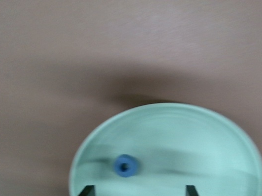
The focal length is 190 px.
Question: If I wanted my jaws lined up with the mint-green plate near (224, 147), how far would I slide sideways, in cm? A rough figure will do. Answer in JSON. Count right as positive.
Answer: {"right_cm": 9}

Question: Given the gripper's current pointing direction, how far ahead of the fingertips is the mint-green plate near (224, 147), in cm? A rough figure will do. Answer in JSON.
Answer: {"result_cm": 4}

